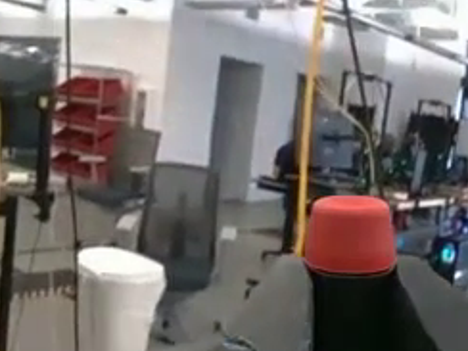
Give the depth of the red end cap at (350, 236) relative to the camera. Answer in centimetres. Around 9.6 centimetres.
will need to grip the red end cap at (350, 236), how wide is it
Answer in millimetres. About 13 millimetres across.
